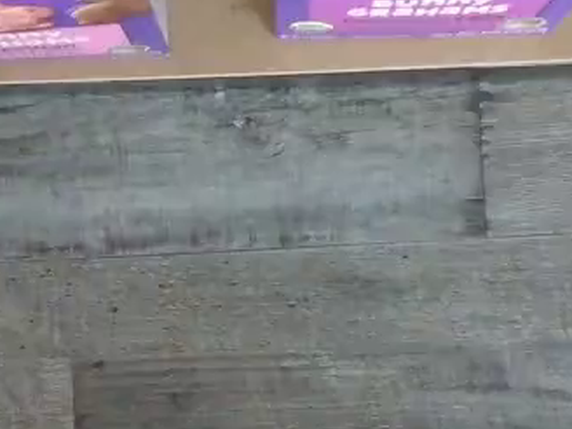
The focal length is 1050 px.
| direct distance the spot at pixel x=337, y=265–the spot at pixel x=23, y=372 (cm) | 19.0 |
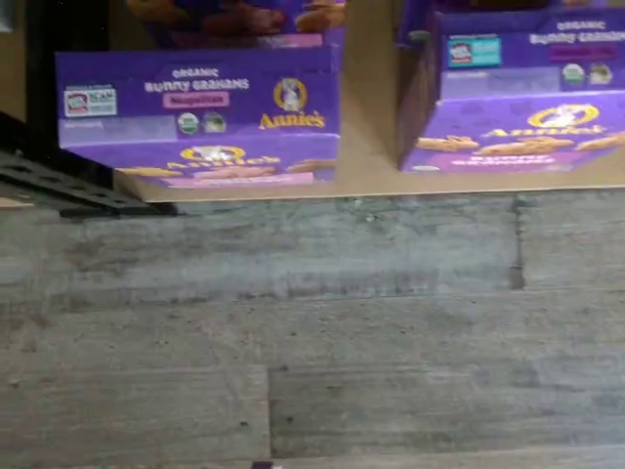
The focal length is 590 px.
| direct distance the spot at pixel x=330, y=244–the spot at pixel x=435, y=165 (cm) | 14.5 |
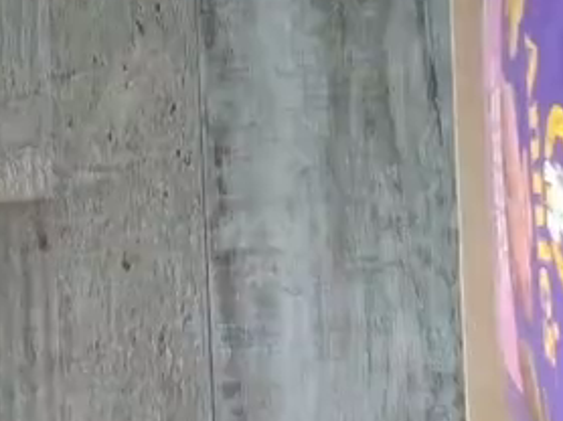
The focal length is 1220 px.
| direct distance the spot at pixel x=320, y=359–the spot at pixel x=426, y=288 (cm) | 4.8 |
